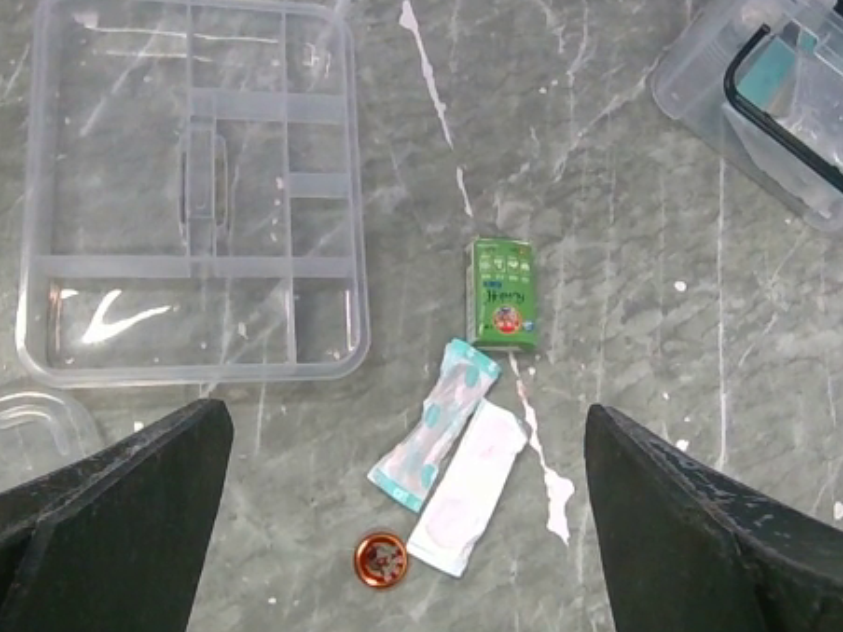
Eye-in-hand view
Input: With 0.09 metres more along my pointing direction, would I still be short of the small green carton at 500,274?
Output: Yes
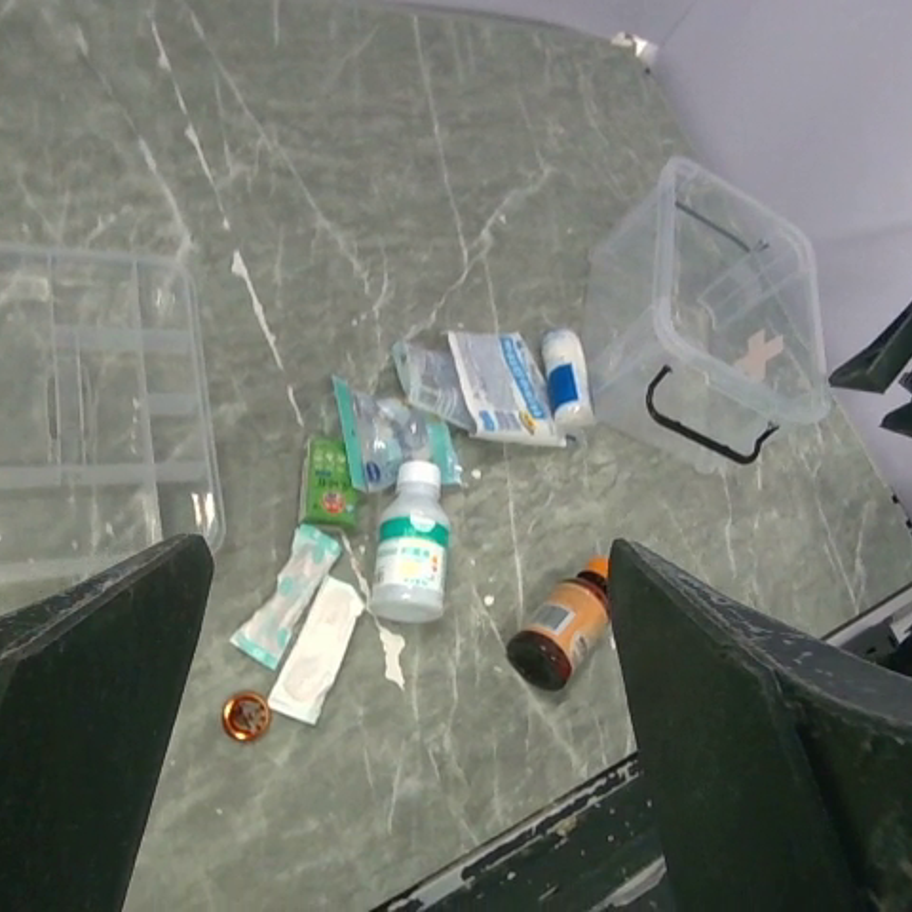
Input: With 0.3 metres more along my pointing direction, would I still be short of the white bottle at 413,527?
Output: No
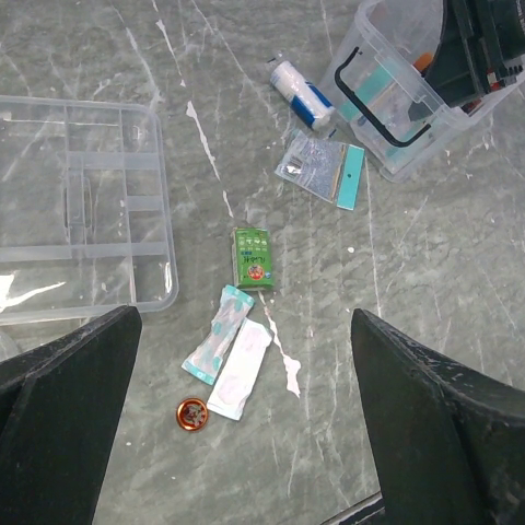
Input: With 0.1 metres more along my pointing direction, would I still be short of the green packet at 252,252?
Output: Yes
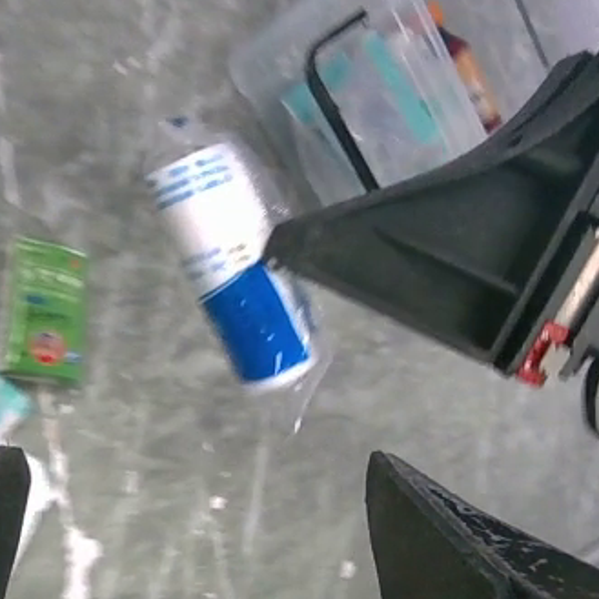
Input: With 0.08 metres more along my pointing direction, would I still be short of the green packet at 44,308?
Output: Yes
